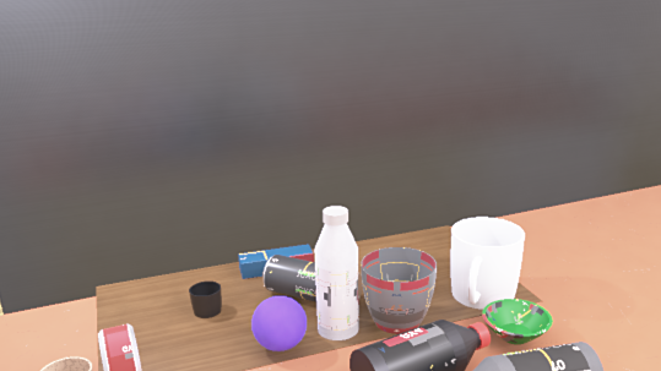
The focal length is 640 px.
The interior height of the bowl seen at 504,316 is 24 millimeters.
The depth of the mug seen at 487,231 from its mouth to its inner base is 92 millimeters.
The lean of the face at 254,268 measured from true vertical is 1 deg.
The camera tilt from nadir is 69 deg.
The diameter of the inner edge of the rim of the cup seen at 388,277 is 94 millimeters.
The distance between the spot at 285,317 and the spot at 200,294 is 182 millimeters.
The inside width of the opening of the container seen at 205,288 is 39 millimeters.
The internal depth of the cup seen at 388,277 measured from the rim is 84 millimeters.
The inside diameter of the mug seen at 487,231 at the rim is 94 millimeters.
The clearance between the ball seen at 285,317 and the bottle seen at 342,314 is 20 millimeters.
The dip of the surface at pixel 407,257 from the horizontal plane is 87 deg.
